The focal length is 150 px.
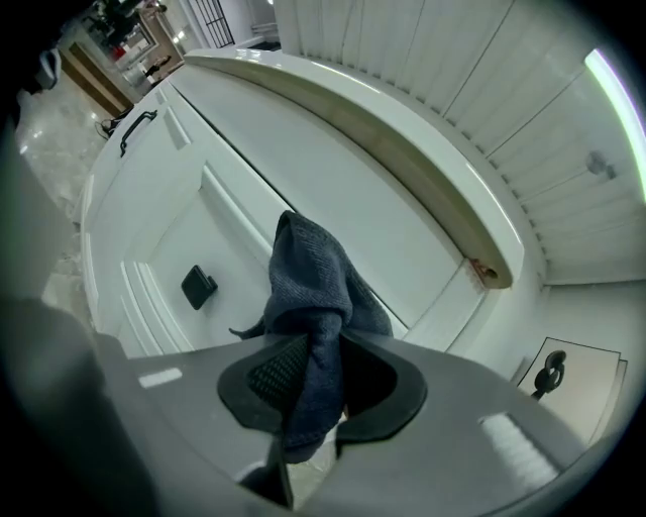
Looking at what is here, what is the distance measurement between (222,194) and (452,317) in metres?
0.227

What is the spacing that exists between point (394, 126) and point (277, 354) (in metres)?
0.169

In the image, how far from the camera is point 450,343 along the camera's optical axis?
0.099 meters

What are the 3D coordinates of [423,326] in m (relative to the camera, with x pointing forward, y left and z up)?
(0.102, -0.076, -0.057)

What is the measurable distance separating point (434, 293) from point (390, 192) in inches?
3.56

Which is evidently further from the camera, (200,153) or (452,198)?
(200,153)

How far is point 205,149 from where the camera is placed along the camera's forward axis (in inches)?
4.71

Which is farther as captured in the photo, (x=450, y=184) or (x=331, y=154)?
(x=331, y=154)

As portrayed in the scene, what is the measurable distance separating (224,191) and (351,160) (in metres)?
0.115

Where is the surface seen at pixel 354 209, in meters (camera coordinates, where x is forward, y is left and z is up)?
(0.113, -0.021, 0.035)

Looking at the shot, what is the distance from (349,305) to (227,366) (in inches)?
3.03

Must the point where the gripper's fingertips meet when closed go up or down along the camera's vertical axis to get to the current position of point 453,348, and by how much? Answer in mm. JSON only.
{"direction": "down", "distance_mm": 31}

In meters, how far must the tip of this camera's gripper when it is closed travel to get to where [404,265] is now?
0.080

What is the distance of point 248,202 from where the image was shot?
0.367 ft

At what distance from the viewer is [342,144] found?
0.390 ft

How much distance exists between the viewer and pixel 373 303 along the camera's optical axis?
10.5cm

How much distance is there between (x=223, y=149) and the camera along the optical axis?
0.119m

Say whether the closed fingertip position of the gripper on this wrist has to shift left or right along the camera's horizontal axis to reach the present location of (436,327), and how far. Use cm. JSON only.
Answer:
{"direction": "right", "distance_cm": 9.7}

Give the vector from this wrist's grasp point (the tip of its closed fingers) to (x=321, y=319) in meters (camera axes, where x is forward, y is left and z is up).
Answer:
(-0.013, -0.003, 0.011)

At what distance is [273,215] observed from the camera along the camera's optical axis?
0.362 feet

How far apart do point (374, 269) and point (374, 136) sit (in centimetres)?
11.3

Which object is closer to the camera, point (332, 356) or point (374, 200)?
point (332, 356)

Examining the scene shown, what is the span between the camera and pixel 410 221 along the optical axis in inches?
4.42

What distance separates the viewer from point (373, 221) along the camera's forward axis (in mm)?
112

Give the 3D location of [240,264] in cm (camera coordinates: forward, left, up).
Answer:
(11.0, 6.9, -0.7)
